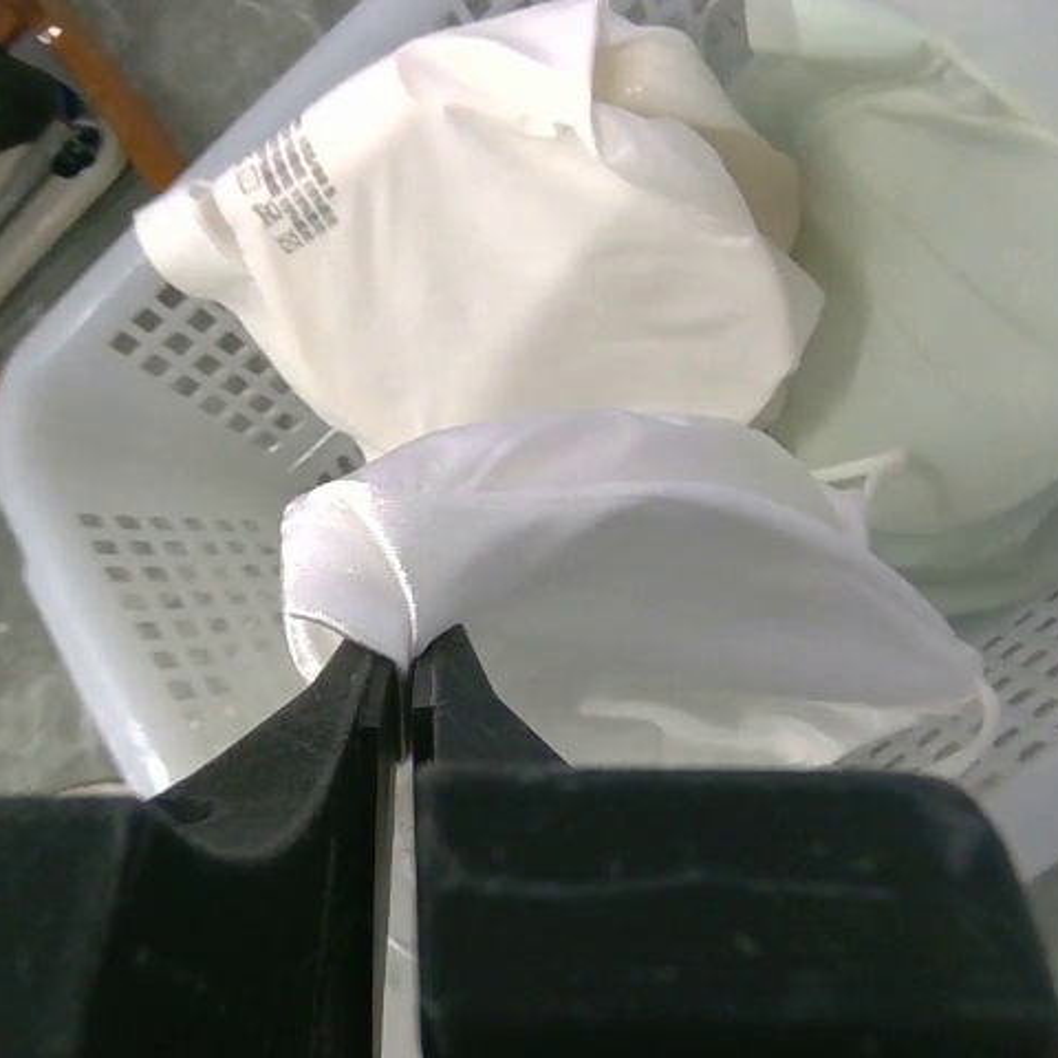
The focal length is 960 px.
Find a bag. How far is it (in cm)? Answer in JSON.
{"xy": [486, 252], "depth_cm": 22.2}
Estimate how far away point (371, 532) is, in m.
0.133
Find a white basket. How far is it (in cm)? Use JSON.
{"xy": [153, 439], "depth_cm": 31.5}
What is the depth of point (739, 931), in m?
0.031
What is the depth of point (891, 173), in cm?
22.8
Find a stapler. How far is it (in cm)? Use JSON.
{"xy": [18, 159], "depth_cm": 39.1}
